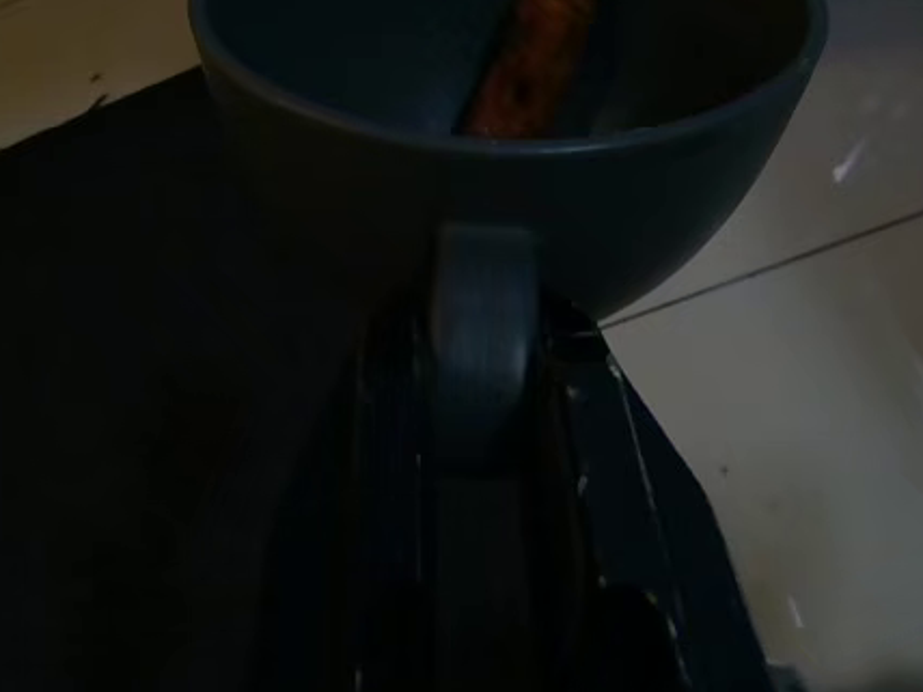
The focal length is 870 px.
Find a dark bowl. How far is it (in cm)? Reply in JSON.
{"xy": [346, 14], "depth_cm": 16.8}
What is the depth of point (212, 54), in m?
0.112
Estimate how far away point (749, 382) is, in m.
0.626
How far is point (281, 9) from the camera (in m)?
0.157
